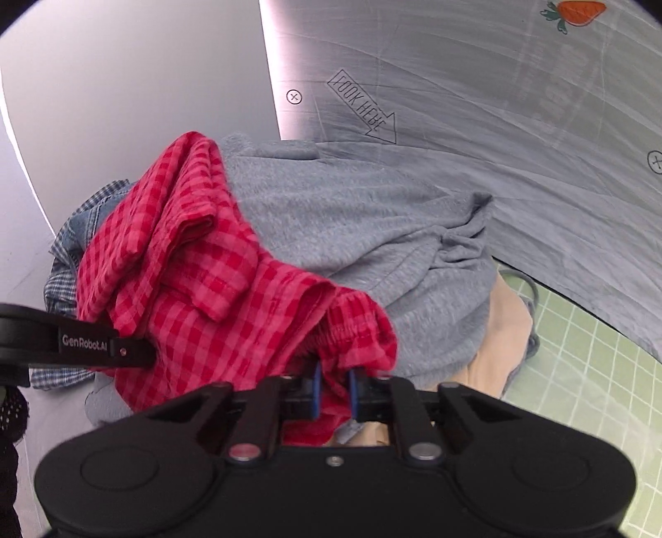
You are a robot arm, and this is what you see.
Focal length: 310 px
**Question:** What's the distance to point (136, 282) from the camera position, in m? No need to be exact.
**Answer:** 0.16 m.

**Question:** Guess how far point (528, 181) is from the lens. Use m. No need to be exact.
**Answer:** 0.31 m.

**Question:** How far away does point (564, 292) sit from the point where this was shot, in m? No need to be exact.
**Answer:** 0.31 m.

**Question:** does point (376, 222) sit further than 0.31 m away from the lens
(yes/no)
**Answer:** No.

